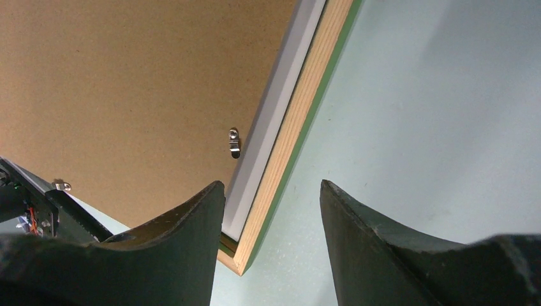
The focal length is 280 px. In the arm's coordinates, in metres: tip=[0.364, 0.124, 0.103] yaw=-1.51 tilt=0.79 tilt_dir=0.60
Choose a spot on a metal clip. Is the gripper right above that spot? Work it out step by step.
Metal clip: at (233, 133)
Going straight down, the gripper lands at: (321, 153)
Offset right in the image ≈ -0.061 m
Offset up in the image ≈ 0.018 m
Image right, in the arm's axes = (cos(yaw), sin(yaw)) = (cos(-1.51), sin(-1.51)) = (0.061, -0.998)
Image up, in the arm's axes = (-sin(yaw), cos(yaw)) = (0.998, 0.061)
Move = offset right * image right + offset up * image up = -0.061 * (0.061, -0.998) + 0.018 * (0.998, 0.061) = (0.014, 0.062) m
New position = tip + move = (0.364, 0.124) + (0.014, 0.062) = (0.378, 0.186) m
Length of the move = sqrt(0.014^2 + 0.062^2) = 0.064 m
Lined up (within 0.02 m)? 0.064 >= 0.02, so no
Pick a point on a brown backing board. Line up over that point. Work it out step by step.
Brown backing board: at (134, 76)
Going straight down, the gripper lands at: (321, 153)
Offset right in the image ≈ -0.143 m
Offset up in the image ≈ 0.062 m
Image right, in the arm's axes = (cos(yaw), sin(yaw)) = (cos(-1.51), sin(-1.51)) = (0.061, -0.998)
Image up, in the arm's axes = (-sin(yaw), cos(yaw)) = (0.998, 0.061)
Move = offset right * image right + offset up * image up = -0.143 * (0.061, -0.998) + 0.062 * (0.998, 0.061) = (0.053, 0.146) m
New position = tip + move = (0.364, 0.124) + (0.053, 0.146) = (0.417, 0.270) m
Length of the move = sqrt(0.053^2 + 0.146^2) = 0.155 m
Lined up before the move (within 0.02 m)? 0.155 >= 0.02, so no
